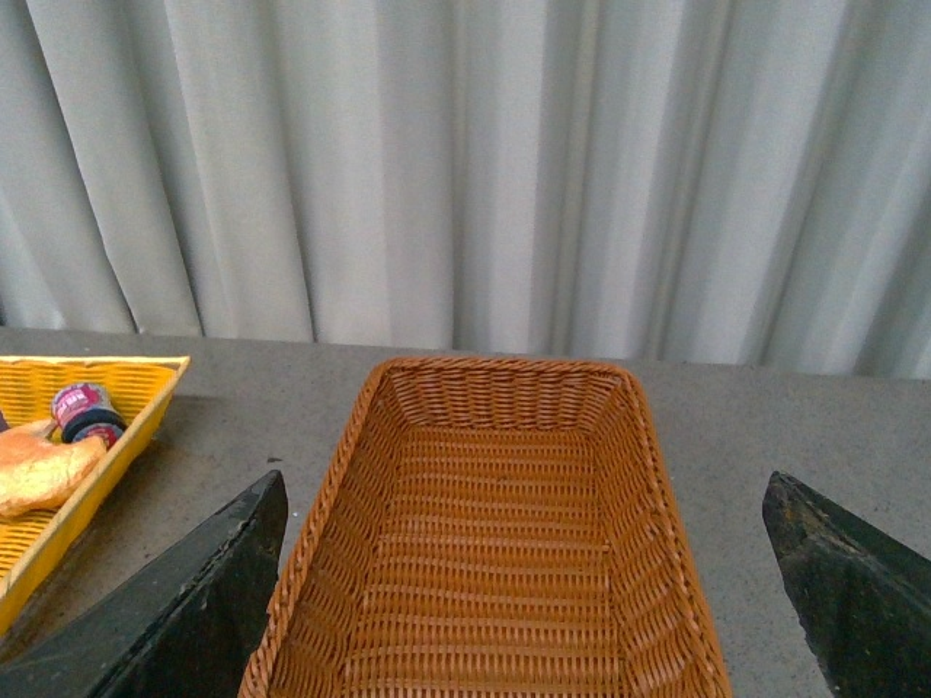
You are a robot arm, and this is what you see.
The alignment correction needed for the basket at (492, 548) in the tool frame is 1.0 centimeters to the right and 26.4 centimeters down.
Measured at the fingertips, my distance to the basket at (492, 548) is 34.3 centimeters.
